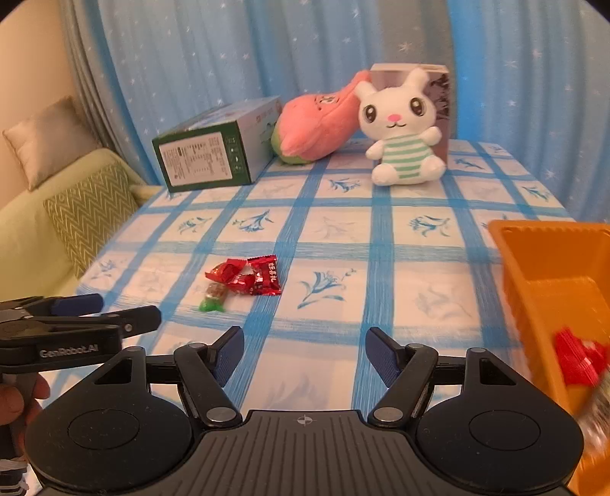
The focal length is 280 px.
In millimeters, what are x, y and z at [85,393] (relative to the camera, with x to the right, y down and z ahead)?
(-57, 34, 53)

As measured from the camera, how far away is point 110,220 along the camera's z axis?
1.011 m

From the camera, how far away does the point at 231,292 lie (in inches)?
12.74

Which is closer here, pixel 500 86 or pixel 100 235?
pixel 500 86

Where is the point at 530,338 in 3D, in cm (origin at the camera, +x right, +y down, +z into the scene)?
(18.5, 6.0, 17.3)

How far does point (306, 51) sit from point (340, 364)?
2.503 ft

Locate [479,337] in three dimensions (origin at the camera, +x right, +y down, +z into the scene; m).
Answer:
(0.165, 0.068, 0.226)

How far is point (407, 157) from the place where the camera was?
1.298 feet

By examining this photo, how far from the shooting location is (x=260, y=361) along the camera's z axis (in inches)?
9.90

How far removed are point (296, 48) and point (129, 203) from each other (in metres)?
0.958

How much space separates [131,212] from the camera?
1104 mm

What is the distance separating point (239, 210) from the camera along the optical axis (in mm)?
454

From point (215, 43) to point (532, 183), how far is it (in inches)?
35.82

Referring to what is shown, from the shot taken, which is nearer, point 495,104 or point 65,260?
point 495,104

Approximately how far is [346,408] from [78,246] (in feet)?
3.985

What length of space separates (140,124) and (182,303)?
3.919 feet

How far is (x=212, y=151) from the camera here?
0.487 metres

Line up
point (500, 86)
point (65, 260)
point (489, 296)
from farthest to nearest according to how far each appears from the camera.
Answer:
point (65, 260) > point (500, 86) > point (489, 296)

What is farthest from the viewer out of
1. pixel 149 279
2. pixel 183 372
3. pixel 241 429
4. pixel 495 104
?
pixel 495 104

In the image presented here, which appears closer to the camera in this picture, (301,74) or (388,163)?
(388,163)

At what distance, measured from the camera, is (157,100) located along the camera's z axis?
3.119ft

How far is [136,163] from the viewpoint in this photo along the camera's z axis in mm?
1222

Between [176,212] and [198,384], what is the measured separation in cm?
49.3
